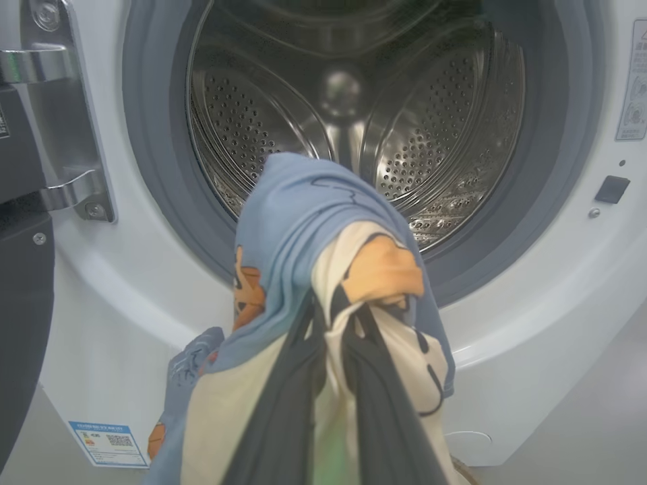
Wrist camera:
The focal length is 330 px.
**Could you estimate how far the spot at pixel (156, 272) is from the camera (meters)?**
0.285 m.

**Please determine whether the spot at pixel (571, 31) is closer to the camera than the spot at pixel (543, 360). Yes or no?**
Yes.

**Is the spot at pixel (268, 93) less than 0.2 m away from where the picture was taken? Yes or no?**
No.

**For this image, determine the depth of the spot at pixel (493, 277). (in meters)**
0.300 m.

**Which of these two is further from the camera: the spot at pixel (136, 228), the spot at pixel (243, 174)?**
The spot at pixel (243, 174).

**If you stretched a string from the spot at pixel (136, 228) straight to the spot at pixel (493, 277), how long would it be (meters)?**
0.309 m.

